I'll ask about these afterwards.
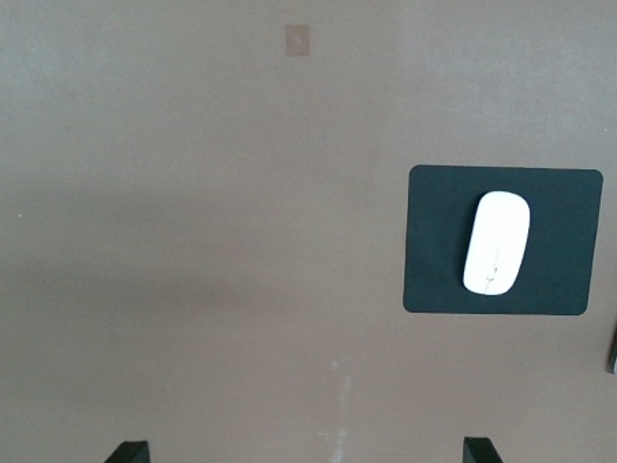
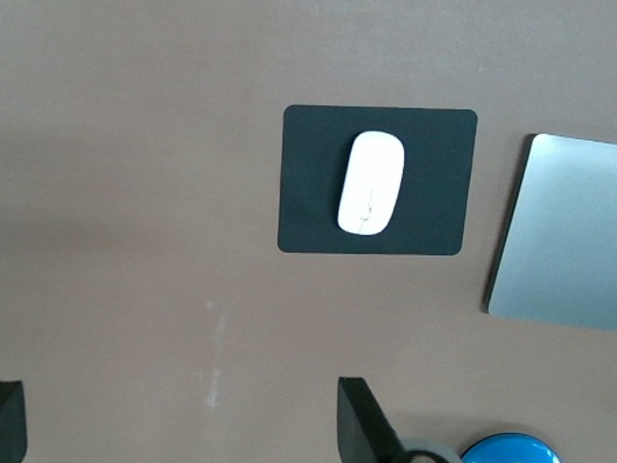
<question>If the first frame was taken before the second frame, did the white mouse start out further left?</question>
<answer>No.</answer>
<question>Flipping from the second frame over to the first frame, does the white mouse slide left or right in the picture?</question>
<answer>Right.</answer>
